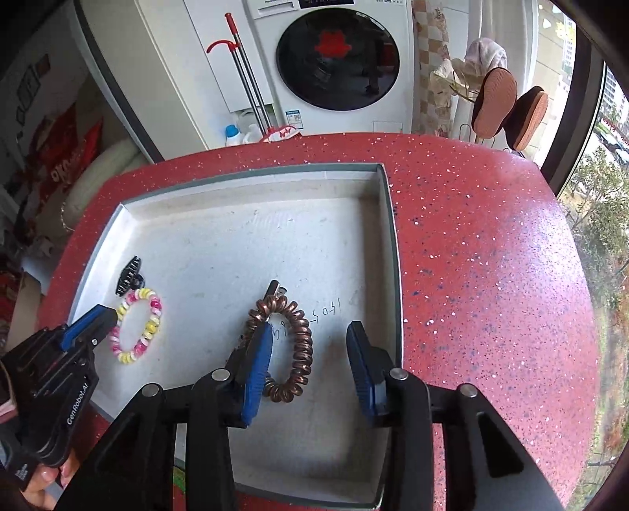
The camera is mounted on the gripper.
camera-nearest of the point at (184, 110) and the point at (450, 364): the point at (450, 364)
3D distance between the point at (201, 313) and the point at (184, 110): 91.0 centimeters
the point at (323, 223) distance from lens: 18.2 centimeters
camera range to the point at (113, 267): 21.2 centimeters
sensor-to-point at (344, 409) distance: 11.7 centimeters
